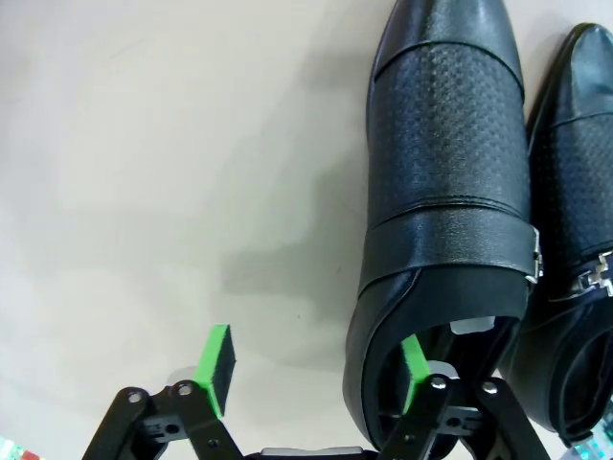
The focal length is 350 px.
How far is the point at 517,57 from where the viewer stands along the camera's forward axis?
0.450 feet

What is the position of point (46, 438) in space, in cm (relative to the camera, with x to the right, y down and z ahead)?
(-31.5, 24.4, 28.1)

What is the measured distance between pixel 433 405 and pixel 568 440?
6.83 inches

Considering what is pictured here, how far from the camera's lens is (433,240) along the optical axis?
0.117 metres

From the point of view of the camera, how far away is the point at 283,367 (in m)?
0.235

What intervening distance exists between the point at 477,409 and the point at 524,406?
0.163 metres

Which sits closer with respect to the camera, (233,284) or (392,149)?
(392,149)

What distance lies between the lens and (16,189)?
18.6cm

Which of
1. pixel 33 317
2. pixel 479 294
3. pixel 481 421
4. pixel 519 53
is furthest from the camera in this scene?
pixel 33 317

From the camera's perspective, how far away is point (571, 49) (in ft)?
0.472

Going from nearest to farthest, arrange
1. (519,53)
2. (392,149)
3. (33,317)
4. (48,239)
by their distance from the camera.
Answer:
(392,149)
(519,53)
(48,239)
(33,317)

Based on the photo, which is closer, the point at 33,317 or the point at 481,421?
the point at 481,421

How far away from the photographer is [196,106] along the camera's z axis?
176 millimetres

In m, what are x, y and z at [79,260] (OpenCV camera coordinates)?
(-0.157, 0.016, 0.205)

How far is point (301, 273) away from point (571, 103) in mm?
196

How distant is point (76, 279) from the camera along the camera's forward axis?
210mm

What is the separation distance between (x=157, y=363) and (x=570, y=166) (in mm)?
305

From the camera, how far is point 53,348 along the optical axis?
0.759 feet

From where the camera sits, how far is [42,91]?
0.543 feet

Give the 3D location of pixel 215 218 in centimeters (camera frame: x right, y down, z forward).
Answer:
(-5.3, -1.1, 19.8)

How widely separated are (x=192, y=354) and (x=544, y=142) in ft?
0.884

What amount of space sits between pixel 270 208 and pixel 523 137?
13.9 centimetres

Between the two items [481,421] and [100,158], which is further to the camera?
[100,158]
